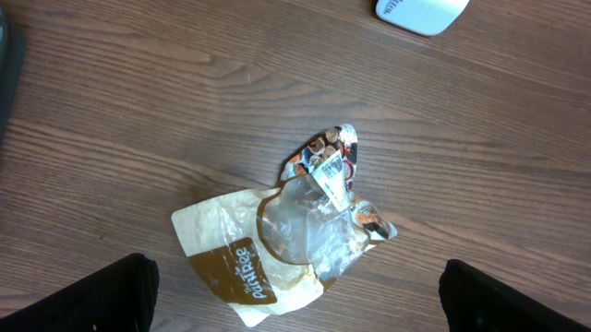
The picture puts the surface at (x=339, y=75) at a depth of 35.4cm.
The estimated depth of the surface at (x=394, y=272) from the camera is 34.7cm.
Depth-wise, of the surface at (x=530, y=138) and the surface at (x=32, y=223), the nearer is the surface at (x=32, y=223).
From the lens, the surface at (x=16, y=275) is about 29.1cm away.
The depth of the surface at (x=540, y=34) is 40.3cm.
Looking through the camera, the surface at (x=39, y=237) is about 29.5cm away.
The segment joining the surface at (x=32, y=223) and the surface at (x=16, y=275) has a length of 5.1cm.
